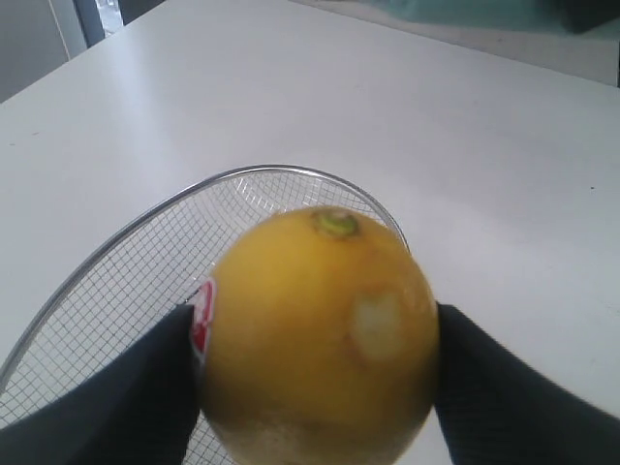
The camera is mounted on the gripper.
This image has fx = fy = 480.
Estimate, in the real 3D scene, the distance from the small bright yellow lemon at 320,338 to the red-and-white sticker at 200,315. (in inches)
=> 1
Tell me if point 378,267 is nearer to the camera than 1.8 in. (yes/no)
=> No.
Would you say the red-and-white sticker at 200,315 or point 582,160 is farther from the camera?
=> point 582,160
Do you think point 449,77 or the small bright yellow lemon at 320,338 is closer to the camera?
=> small bright yellow lemon at 320,338
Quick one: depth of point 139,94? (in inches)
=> 23
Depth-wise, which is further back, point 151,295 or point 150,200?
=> point 150,200
